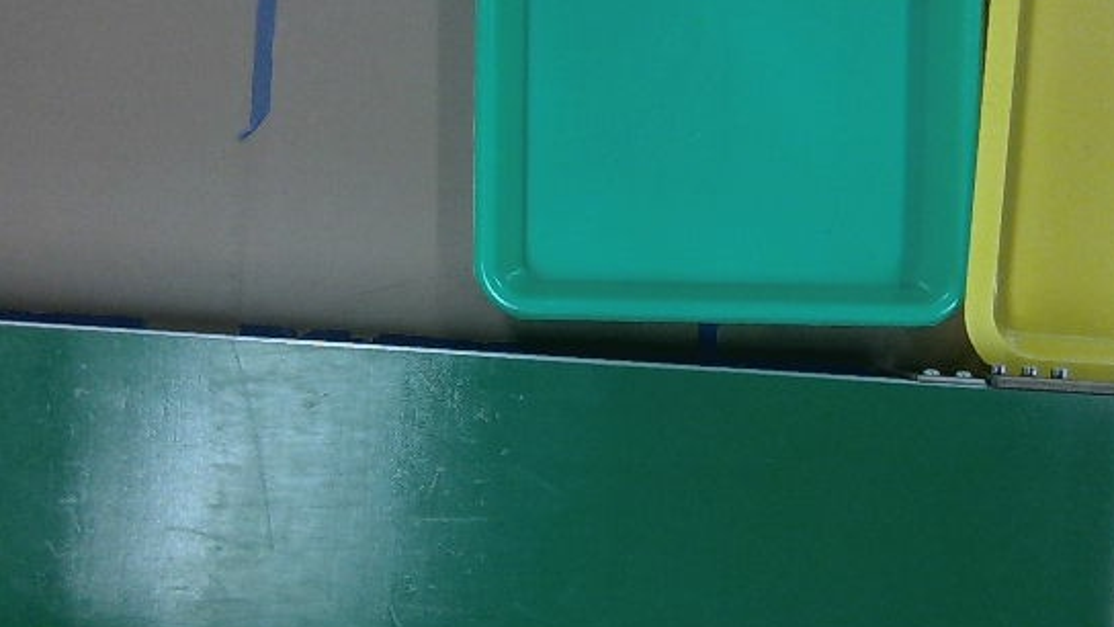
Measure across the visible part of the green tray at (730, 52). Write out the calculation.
Real size ≈ 24.9 cm
Edge pixels: (478, 88), (978, 97)
Size in the image = √((978 − 478)² + (97 − 88)²) = 500 px
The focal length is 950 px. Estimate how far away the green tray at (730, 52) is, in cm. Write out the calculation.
Depth = focal length × real size / size in the image = 950 × 24.9 / 500 = 47.3 cm
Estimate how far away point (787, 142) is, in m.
0.50
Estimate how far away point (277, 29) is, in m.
0.50
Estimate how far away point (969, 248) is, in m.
0.48
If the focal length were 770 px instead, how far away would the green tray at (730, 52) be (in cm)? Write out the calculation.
Depth = focal length × real size / size in the image = 770 × 24.9 / 500 = 38.3 cm
